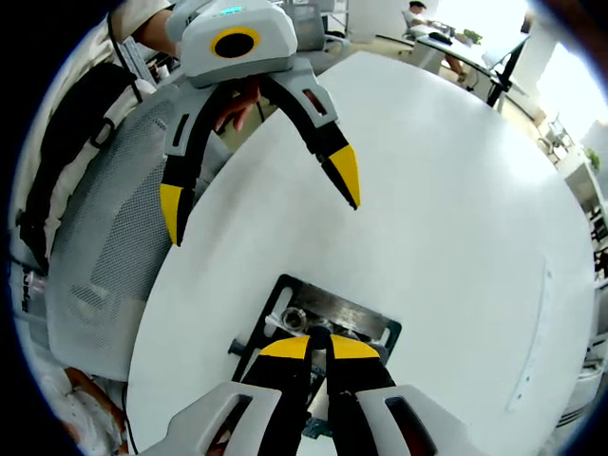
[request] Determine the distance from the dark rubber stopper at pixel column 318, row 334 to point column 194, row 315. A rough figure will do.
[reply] ~0.17 m
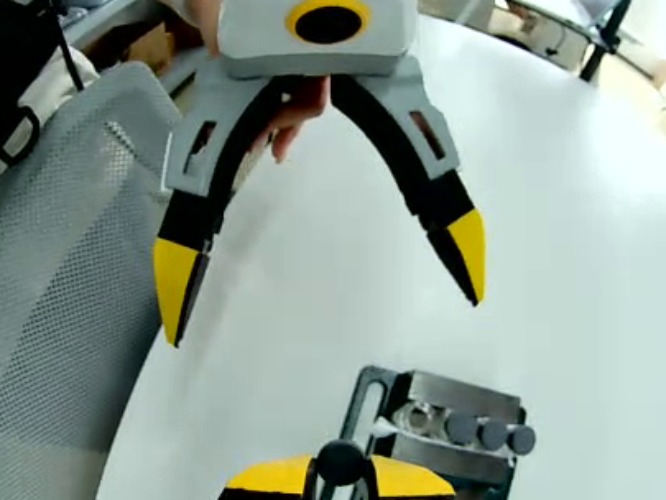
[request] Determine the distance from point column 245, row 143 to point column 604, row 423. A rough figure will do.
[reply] ~0.36 m
